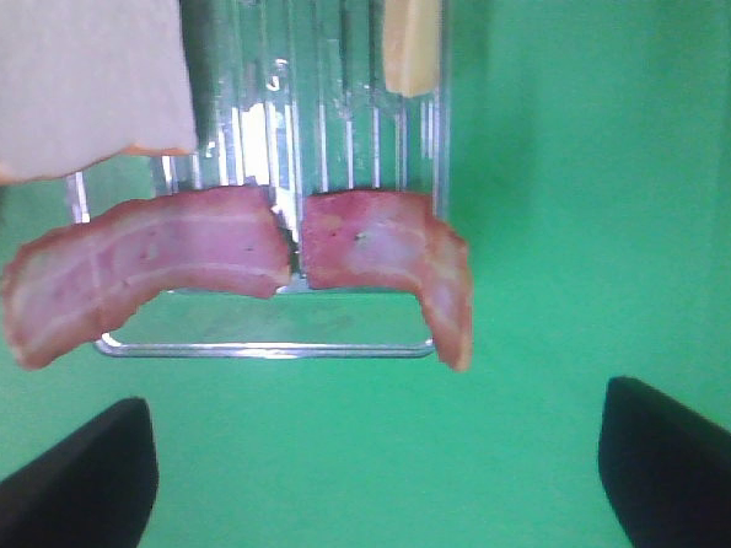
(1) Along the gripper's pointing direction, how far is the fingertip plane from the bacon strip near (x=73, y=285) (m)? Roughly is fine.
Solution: 0.10
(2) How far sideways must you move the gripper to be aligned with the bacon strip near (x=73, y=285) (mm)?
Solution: 100 to the left
